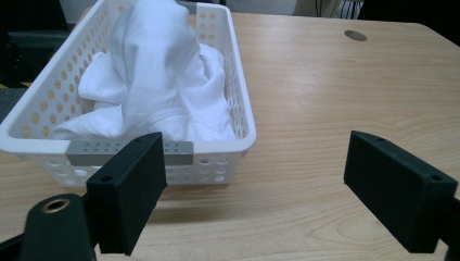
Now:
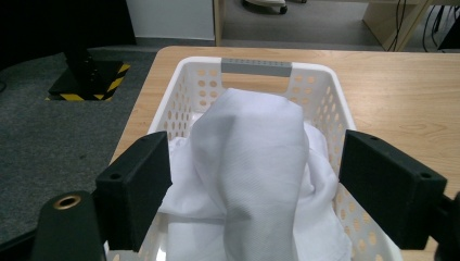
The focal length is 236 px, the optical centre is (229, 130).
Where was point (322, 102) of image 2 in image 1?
[222, 35]
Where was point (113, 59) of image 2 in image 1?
[42, 46]
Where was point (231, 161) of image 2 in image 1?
[129, 28]
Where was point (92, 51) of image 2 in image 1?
[16, 37]
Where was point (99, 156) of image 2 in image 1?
hidden
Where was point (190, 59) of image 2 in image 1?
out of view
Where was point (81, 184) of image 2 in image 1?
hidden
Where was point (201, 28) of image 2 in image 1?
hidden
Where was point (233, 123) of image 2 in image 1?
[132, 9]
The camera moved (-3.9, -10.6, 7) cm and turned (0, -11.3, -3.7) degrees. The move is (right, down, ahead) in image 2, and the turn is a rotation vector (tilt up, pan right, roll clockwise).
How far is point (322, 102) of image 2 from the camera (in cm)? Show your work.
Match in image 1: (222, 35)
Lens distortion: small
Without the rotation = (222, 35) rotated by (0, 11.3, 3.7) degrees = (275, 35)
Parallax in y = 35 - 102 = -67 px
Pixels from centre = 35 - 130 = -95 px
Depth = (focal length · move down - pixels from centre · move ahead) / parallax = (236 · (-10.6) - (-95) · 7) / (-67) = (-2501.6 - (-665)) / (-67) = -1836.6 / (-67) = 27.4 cm
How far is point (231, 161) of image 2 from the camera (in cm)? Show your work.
Match in image 1: (129, 28)
Lens distortion: small
Without the rotation = (129, 28) rotated by (0, 11.3, 3.7) degrees = (186, 29)
Parallax in y = 29 - 161 = -132 px
Pixels from centre = 29 - 130 = -101 px
Depth = (focal length · move down - pixels from centre · move ahead) / parallax = (236 · (-10.6) - (-101) · 7) / (-132) = (-2501.6 - (-707)) / (-132) = -1794.6 / (-132) = 13.6 cm
